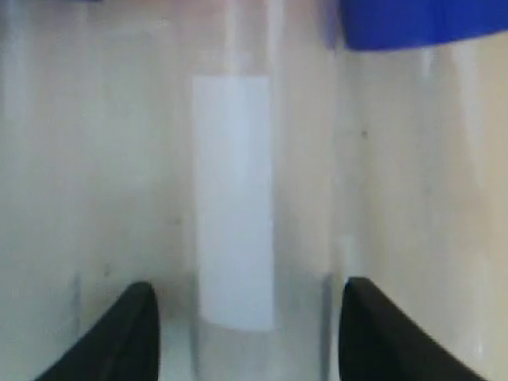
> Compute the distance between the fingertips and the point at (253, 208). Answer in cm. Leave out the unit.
2.7
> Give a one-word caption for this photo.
Close-up
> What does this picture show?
A blurry close-up of a clear, tube-like object with a white rectangular strip on it, with dark gripper fingers at the bottom and something blue at the top right.
